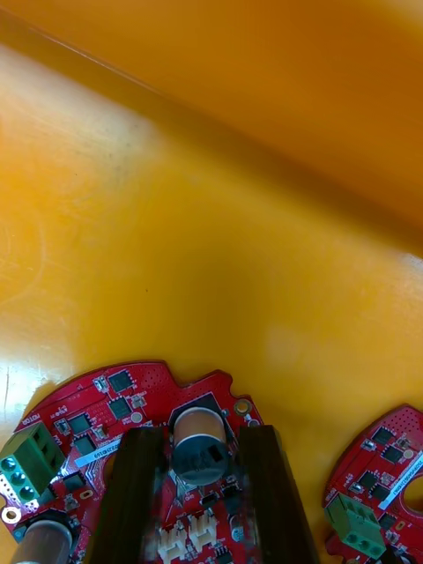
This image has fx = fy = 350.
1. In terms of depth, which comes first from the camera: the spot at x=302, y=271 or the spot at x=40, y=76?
the spot at x=40, y=76
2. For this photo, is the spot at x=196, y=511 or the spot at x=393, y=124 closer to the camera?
the spot at x=393, y=124
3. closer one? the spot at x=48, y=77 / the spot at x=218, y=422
the spot at x=48, y=77
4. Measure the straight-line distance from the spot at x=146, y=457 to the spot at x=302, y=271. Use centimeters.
6.9 centimetres
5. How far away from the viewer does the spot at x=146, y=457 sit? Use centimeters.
9.1 centimetres
